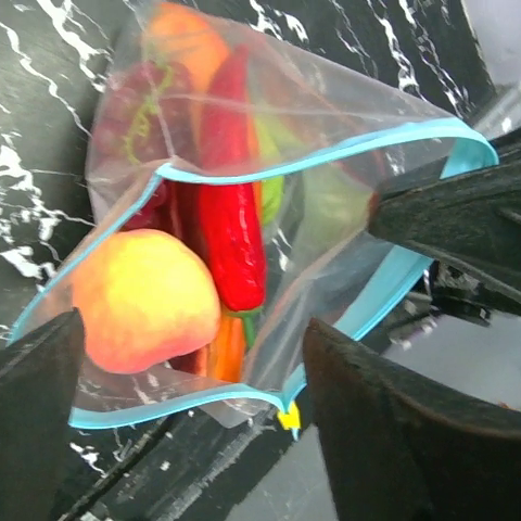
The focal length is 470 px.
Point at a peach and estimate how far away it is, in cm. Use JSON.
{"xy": [142, 284], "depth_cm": 20.9}
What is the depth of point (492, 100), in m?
0.559
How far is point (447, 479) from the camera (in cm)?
6.1
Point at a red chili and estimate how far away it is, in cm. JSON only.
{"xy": [226, 205], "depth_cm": 23.1}
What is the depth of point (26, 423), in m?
0.101
